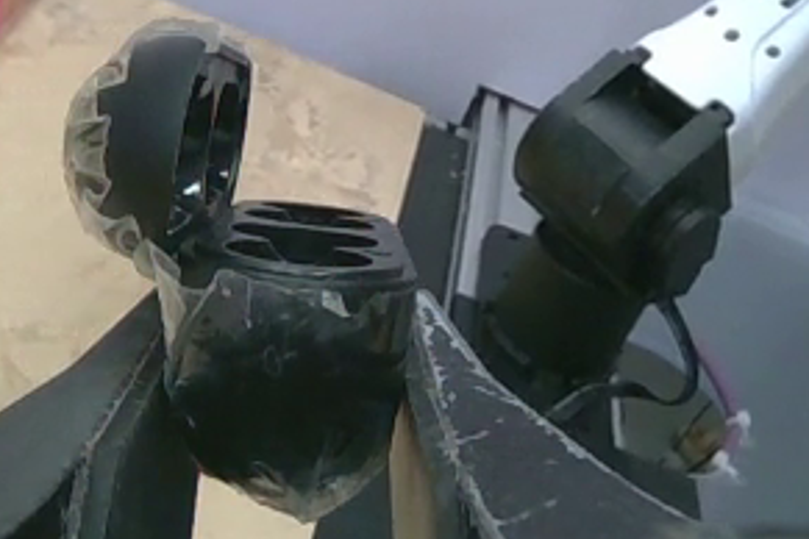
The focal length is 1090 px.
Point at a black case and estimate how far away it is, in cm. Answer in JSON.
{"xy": [290, 365], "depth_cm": 10.1}
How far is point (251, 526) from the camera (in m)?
0.389
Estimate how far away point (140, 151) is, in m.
0.100
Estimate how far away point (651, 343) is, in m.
0.576
